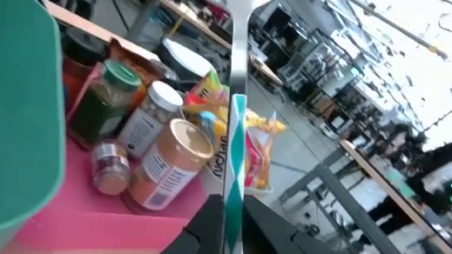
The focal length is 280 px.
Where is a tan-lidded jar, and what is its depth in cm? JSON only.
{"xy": [176, 157], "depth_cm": 29.2}
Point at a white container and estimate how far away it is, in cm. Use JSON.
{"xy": [154, 113], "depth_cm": 35.7}
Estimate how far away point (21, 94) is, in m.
0.284
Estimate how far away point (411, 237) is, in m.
2.133
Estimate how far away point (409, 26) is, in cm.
382.7
